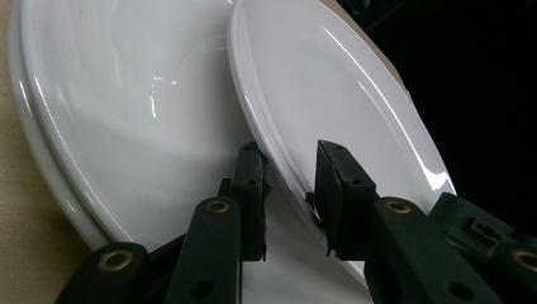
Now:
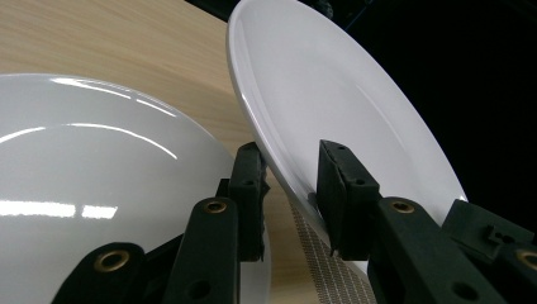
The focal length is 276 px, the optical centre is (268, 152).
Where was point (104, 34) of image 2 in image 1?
out of view
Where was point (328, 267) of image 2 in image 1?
hidden
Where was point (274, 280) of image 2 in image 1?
hidden
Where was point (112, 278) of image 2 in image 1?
on the gripper
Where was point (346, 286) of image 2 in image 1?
hidden
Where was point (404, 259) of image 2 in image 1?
on the gripper
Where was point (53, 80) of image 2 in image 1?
out of view
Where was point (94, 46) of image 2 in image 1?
out of view
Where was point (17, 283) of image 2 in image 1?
[214, 135]
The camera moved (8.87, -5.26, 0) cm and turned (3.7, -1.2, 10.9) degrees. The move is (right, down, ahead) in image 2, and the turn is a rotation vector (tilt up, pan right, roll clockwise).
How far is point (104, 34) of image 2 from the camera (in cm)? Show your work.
Same point in image 1: out of view, so can't triangulate
Depth by eye: about 25.4 cm
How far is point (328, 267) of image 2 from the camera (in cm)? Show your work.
Same point in image 1: hidden, so can't triangulate
Depth by eye: about 24.8 cm
